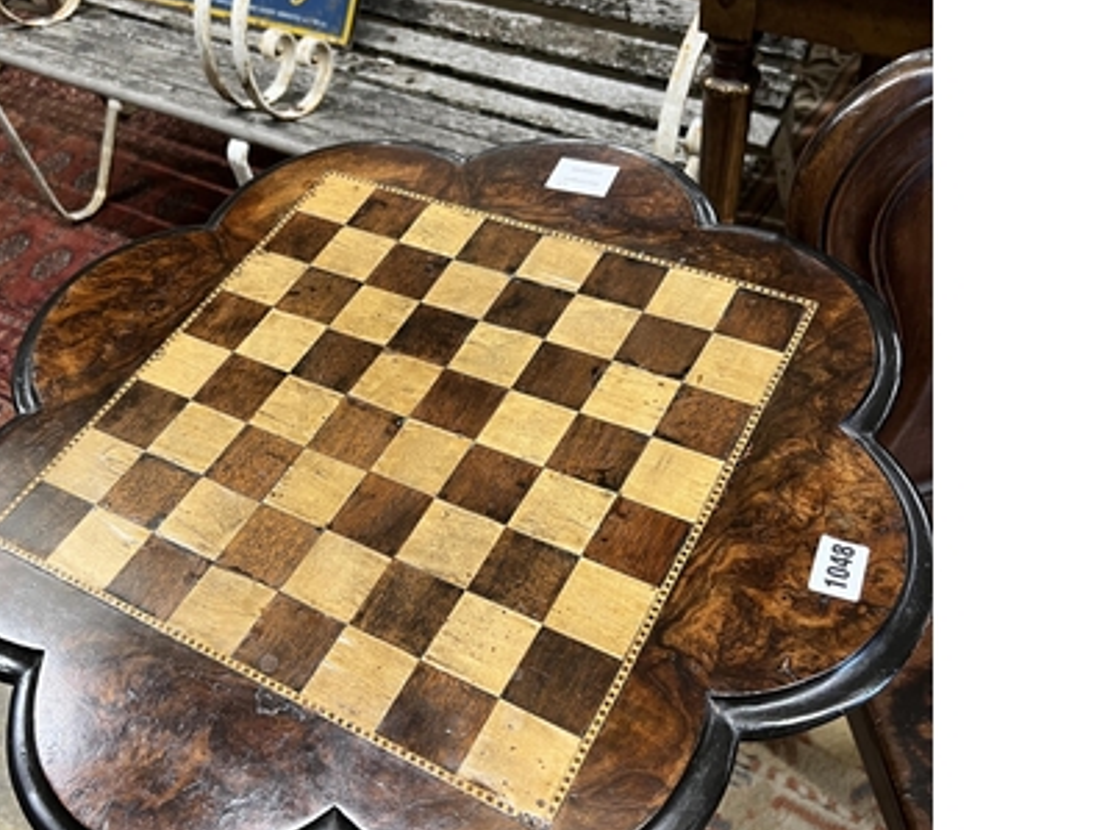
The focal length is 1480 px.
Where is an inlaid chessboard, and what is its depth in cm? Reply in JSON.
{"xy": [420, 476], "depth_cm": 85.7}
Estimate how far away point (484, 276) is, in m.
0.969
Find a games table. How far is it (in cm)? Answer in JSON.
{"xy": [434, 537], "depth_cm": 82.7}
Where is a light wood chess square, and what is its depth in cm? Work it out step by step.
Position in the image: (520, 759)
Edges: (481, 734), (562, 786)
Size in pixels = √((562 - 481)² + (786 - 734)²) = 96 px
True size ≈ 4.8 cm
Depth = focal length · true size / size in pixels = 1480 · 4.8 / 96 = 74.0 cm
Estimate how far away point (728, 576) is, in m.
0.792
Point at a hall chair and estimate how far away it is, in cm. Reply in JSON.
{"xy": [887, 251], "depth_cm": 98.6}
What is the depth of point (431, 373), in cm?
91.3
